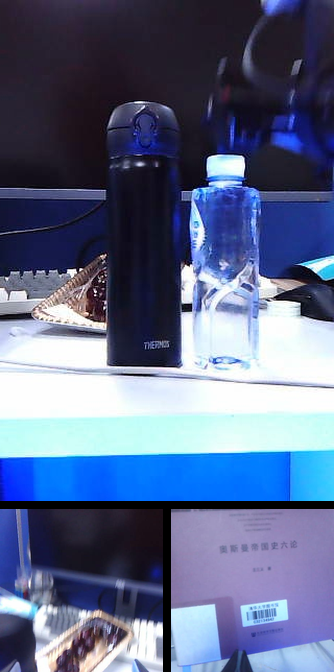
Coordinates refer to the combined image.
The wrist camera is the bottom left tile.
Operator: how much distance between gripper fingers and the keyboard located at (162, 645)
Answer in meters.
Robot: about 0.374 m
